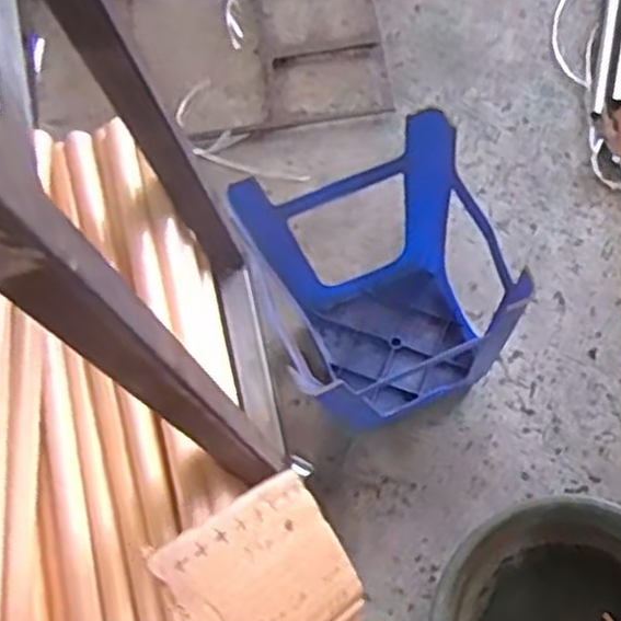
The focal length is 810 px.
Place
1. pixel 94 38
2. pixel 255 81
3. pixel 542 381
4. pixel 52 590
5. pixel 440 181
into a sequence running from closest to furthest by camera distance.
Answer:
pixel 94 38 < pixel 52 590 < pixel 440 181 < pixel 542 381 < pixel 255 81

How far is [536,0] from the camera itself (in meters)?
1.666

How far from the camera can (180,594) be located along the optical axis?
544mm

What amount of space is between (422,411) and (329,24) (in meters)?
0.846

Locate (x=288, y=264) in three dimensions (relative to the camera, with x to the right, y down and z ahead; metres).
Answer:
(-0.028, -0.072, 1.340)

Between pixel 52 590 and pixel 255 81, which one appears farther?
pixel 255 81

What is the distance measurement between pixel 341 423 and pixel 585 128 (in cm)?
74.7

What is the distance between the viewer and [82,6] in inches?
26.80

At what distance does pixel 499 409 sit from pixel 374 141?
598mm

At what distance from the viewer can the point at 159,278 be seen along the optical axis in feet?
3.060

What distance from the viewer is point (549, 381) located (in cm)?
139.2

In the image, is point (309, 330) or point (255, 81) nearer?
point (309, 330)

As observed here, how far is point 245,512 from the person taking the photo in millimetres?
590

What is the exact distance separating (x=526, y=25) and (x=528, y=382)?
2.486ft

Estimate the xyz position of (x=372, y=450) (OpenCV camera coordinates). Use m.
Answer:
(0.111, 0.241, 1.385)

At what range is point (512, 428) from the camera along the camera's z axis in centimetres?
137.7

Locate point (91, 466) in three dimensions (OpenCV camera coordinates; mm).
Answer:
(-213, 158, 866)

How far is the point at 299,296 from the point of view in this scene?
1.409 m

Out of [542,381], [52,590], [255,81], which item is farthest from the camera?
[255,81]

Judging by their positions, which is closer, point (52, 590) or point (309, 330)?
point (52, 590)

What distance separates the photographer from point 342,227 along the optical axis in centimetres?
157.1

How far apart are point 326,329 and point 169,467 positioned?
2.178 feet

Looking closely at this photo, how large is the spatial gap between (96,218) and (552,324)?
0.808 m
